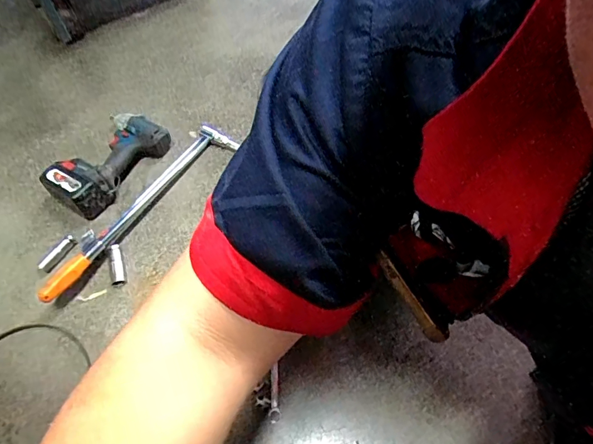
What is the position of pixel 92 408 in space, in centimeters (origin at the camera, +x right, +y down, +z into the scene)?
(-10.8, 9.8, 22.6)

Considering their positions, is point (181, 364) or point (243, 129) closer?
point (181, 364)

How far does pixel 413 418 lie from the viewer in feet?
2.229

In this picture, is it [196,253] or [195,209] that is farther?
[195,209]

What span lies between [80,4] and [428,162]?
3.726ft

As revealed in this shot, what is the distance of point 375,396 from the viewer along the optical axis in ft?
2.295

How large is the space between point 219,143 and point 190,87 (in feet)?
0.634

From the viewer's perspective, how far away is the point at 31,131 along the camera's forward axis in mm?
946

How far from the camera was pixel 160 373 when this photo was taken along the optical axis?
0.771ft

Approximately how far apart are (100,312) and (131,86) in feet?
1.750

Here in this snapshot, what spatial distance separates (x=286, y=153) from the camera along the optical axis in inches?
8.80

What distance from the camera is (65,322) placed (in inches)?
29.95

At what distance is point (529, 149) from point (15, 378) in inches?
32.75

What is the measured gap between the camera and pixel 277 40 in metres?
1.065

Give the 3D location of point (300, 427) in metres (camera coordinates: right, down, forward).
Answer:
(0.006, 0.325, 0.675)

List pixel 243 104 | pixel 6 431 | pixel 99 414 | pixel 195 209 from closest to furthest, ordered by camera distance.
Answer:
pixel 99 414 → pixel 6 431 → pixel 195 209 → pixel 243 104

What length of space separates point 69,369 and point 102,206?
1.000 ft

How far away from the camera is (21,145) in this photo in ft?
3.055

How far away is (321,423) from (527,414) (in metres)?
0.323

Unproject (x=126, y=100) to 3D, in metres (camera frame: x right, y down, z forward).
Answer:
(-0.381, -0.272, 0.962)

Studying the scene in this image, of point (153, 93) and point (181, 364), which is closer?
point (181, 364)

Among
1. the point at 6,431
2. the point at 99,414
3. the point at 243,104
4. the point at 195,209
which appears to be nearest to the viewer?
the point at 99,414

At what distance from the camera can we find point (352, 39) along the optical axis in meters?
0.197
